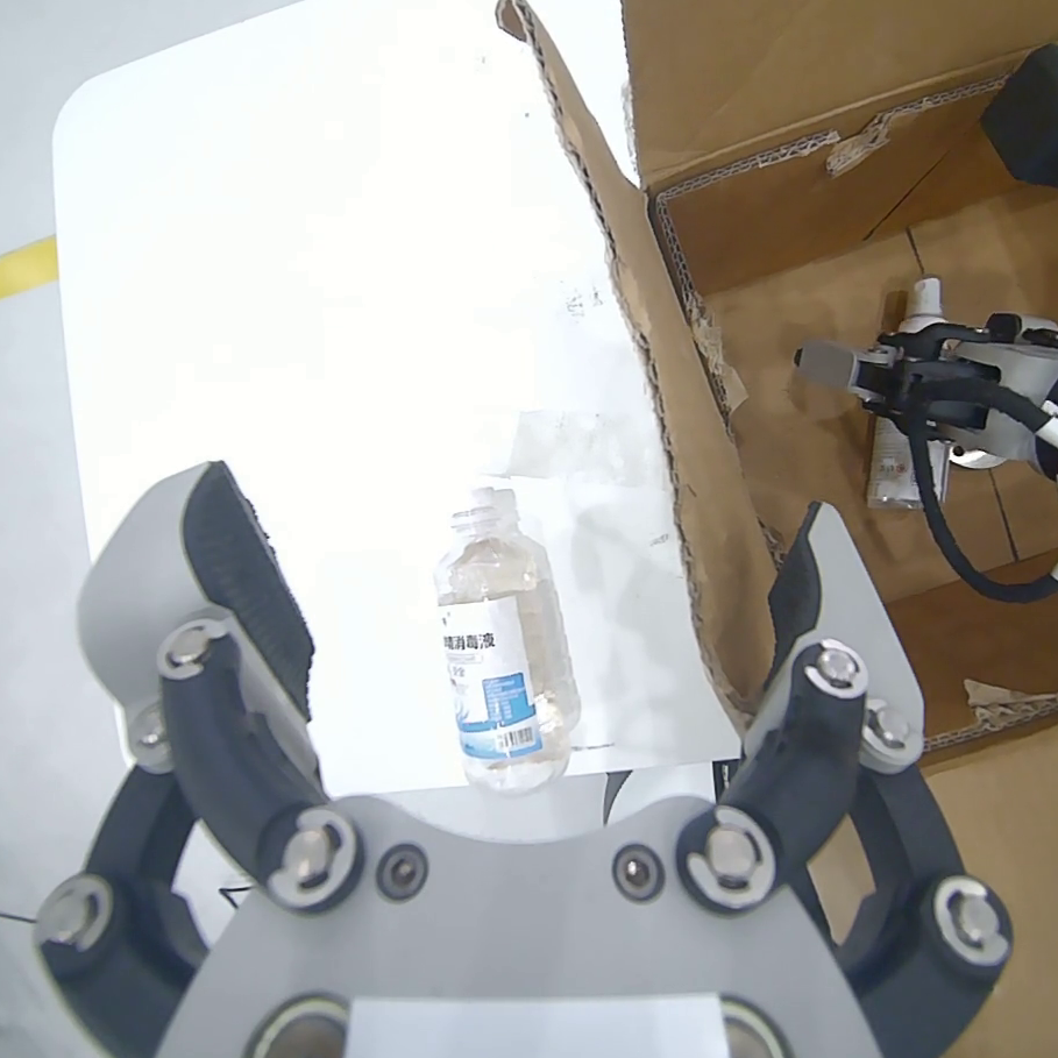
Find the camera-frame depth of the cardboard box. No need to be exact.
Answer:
around 167 millimeters
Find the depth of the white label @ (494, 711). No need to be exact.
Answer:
around 314 millimeters
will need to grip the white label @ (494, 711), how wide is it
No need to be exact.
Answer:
around 46 millimeters
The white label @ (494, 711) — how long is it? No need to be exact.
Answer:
around 90 millimeters
